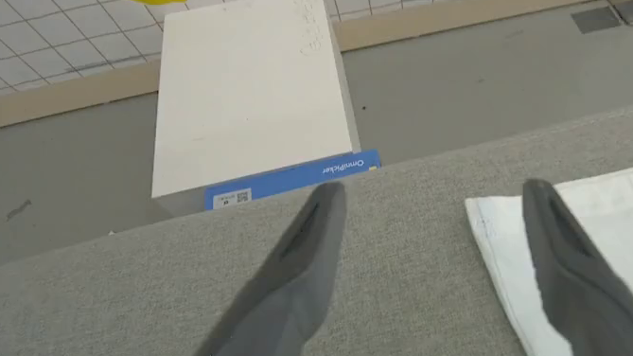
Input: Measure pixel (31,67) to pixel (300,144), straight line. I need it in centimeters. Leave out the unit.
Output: 47.1
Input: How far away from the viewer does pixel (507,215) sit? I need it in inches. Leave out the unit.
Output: 8.3
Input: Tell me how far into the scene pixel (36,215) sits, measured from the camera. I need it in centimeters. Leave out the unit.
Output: 78.5
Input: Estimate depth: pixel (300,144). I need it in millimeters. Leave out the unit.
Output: 544
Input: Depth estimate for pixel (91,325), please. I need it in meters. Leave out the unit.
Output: 0.256
